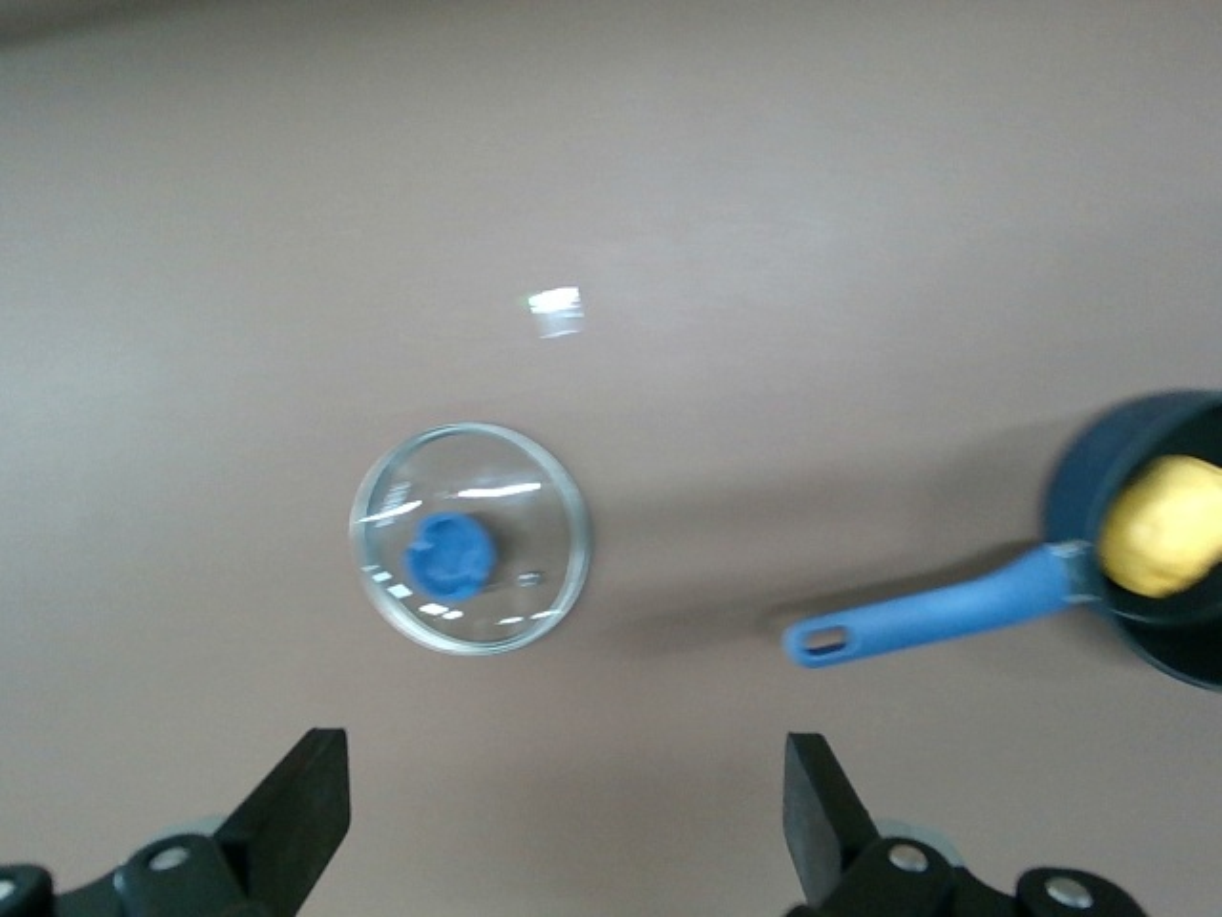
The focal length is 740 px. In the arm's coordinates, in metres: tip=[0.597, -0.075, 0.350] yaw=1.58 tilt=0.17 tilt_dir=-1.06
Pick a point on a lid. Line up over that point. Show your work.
Lid: pixel (472, 541)
Spot straight below the gripper: (676, 469)
Offset right in the image ≈ -0.131 m
Offset up in the image ≈ -0.040 m
Image right, in the arm's axes = (cos(yaw), sin(yaw)) = (cos(1.58), sin(1.58)) = (-0.009, 1.000)
Image up, in the arm's axes = (-sin(yaw), cos(yaw)) = (-1.000, -0.009)
Move = offset right × image right + offset up × image up = -0.131 × (-0.009, 1.000) + (-0.040) × (-1.000, -0.009) = (0.041, -0.131) m
Target = tip + move = (0.597, -0.075) + (0.041, -0.131) = (0.638, -0.206) m
Distance to move = √(0.041² + (-0.131)²) = 0.137 m
Lined up before moving (within 0.02 m)? 0.137 ≥ 0.02, so no
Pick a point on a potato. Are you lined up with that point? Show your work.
Potato: pixel (1163, 530)
Spot straight below the gripper: (676, 469)
Offset right in the image ≈ 0.289 m
Offset up in the image ≈ -0.028 m
Image right, in the arm's axes = (cos(yaw), sin(yaw)) = (cos(1.58), sin(1.58)) = (-0.009, 1.000)
Image up, in the arm's axes = (-sin(yaw), cos(yaw)) = (-1.000, -0.009)
Move = offset right × image right + offset up × image up = 0.289 × (-0.009, 1.000) + (-0.028) × (-1.000, -0.009) = (0.025, 0.289) m
Target = tip + move = (0.597, -0.075) + (0.025, 0.289) = (0.622, 0.214) m
Distance to move = √(0.025² + 0.289²) = 0.290 m
Lined up (within 0.02 m)? 0.290 ≥ 0.02, so no
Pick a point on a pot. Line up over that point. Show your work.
Pot: pixel (1074, 488)
Spot straight below the gripper: (676, 469)
Offset right in the image ≈ 0.243 m
Offset up in the image ≈ -0.004 m
Image right, in the arm's axes = (cos(yaw), sin(yaw)) = (cos(1.58), sin(1.58)) = (-0.009, 1.000)
Image up, in the arm's axes = (-sin(yaw), cos(yaw)) = (-1.000, -0.009)
Move = offset right × image right + offset up × image up = 0.243 × (-0.009, 1.000) + (-0.004) × (-1.000, -0.009) = (0.002, 0.243) m
Target = tip + move = (0.597, -0.075) + (0.002, 0.243) = (0.599, 0.168) m
Distance to move = √(0.002² + 0.243²) = 0.243 m
Lined up before moving (within 0.02 m)? 0.243 ≥ 0.02, so no
